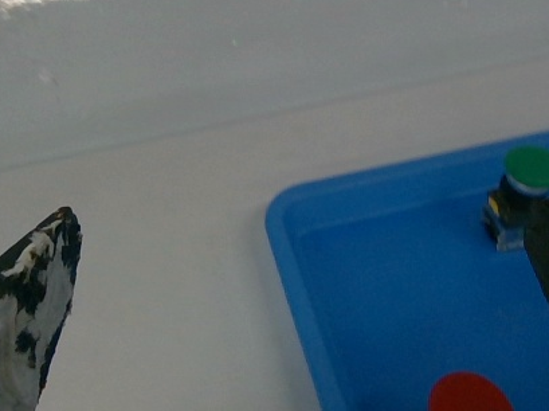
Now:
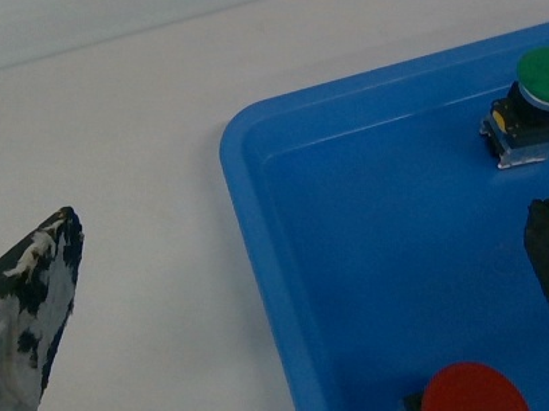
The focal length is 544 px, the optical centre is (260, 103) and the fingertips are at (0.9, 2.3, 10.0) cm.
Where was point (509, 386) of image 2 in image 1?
[497, 388]
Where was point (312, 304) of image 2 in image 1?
[340, 350]
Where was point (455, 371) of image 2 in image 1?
[453, 379]
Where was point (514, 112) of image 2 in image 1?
[505, 198]
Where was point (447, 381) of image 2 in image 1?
[446, 387]
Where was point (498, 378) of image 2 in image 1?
[489, 382]
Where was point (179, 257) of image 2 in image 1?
[227, 309]
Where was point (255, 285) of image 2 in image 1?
[294, 329]
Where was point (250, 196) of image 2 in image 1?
[290, 256]
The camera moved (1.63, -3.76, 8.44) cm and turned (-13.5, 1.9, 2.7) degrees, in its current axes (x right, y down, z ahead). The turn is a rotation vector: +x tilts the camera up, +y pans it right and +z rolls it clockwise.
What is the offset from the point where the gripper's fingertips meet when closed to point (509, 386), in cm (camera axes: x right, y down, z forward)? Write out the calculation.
Match in image 1: (497, 388)
Lens distortion: small
With the camera's turn undone = (497, 388) rotated by (13.5, -1.9, -2.7) degrees = (466, 228)
Parallax in y = 228 − 386 = -158 px
Pixels from centre = 228 − 103 = 125 px
Depth = (focal length × move down − pixels from centre × move ahead) / parallax = (544 × (-3.76) − 125 × 8.44) / (-158) = (-2045.44 − 1055) / (-158) = -3100.44 / (-158) = 19.6 cm
Right of the camera ≈ 9.1 cm
Down from the camera ≈ 10.3 cm
From the fingertips = (right, down, depth) − fingertips = (9.1, 10.3, 19.6) − (0.9, 2.3, 10.0) = (8.2, 8.0, 9.6) cm
Between the fingers? no
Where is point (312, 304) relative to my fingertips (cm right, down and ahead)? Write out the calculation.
Match in image 1: (340, 350)
Lens distortion: small
With the camera's turn undone = (340, 350) rotated by (13.5, -1.9, -2.7) degrees = (324, 204)
Parallax in y = 204 − 304 = -100 px
Pixels from centre = 204 − 103 = 101 px
Depth = (focal length × move down − pixels from centre × move ahead) / parallax = (544 × (-3.76) − 101 × 8.44) / (-100) = (-2045.44 − 852.44) / (-100) = -2897.88 / (-100) = 29.0 cm
Right of the camera = (x − centre x) × depth / focal length = (312 − 260) × 29.0 / 544 = 2.8 cm
Down from the camera = (y − centre y) × depth / focal length = (304 − 103) × 29.0 / 544 = 10.7 cm
From the fingertips = (right, down, depth) − fingertips = (2.8, 10.7, 29.0) − (0.9, 2.3, 10.0) = (1.9, 8.4, 19.0) cm
Between the fingers? no
